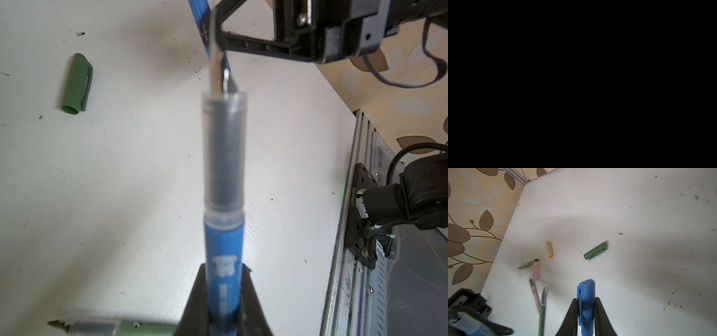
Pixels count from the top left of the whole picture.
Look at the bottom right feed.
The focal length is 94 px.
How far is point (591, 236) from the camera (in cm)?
23.7
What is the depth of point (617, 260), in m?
0.188
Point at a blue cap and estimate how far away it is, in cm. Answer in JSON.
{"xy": [586, 295], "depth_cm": 8.1}
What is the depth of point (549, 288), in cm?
26.4
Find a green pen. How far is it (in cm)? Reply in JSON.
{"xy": [542, 313], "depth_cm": 24.5}
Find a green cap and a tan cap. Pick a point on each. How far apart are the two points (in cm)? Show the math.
Green cap: pixel (596, 251), depth: about 20.8 cm
Tan cap: pixel (549, 249), depth: about 29.6 cm
Offset in the image plane: about 13.7 cm
Depth offset = 29.6 - 20.8 = 8.8 cm
Total distance = sqrt(offset in the image plane^2 + depth offset^2) = sqrt(13.7^2 + 8.8^2) = 16.3 cm
